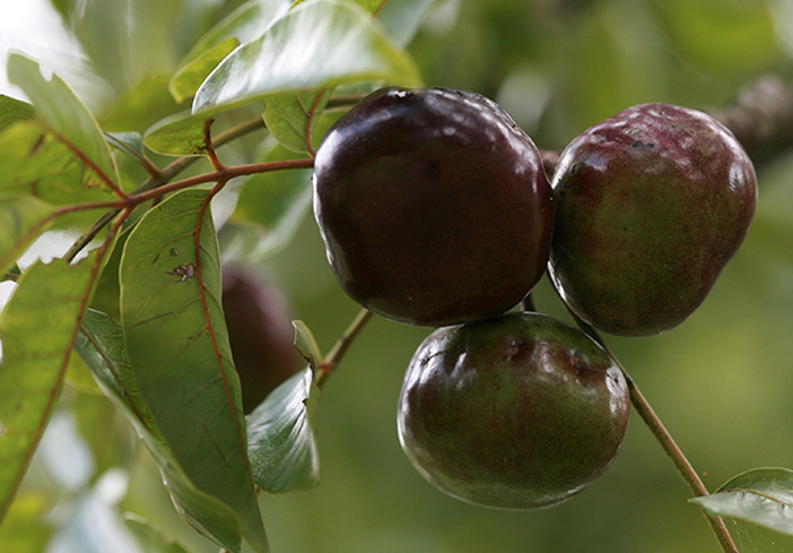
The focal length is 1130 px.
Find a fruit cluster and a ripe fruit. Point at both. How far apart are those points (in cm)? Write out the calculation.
Fruit cluster: at (495, 242), depth: about 17.0 cm
Ripe fruit: at (432, 207), depth: about 16.6 cm
Difference across the image: about 1.1 cm
Depth difference = 17.0 - 16.6 = 0.4 cm
Total distance = sqrt(difference across the image^2 + depth difference^2) = sqrt(1.1^2 + 0.4^2) = 1.2 cm
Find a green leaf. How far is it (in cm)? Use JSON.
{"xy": [65, 117], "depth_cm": 15.6}
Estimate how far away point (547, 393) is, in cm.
17.8
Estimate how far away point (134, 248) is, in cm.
17.6
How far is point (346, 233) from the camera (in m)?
0.169
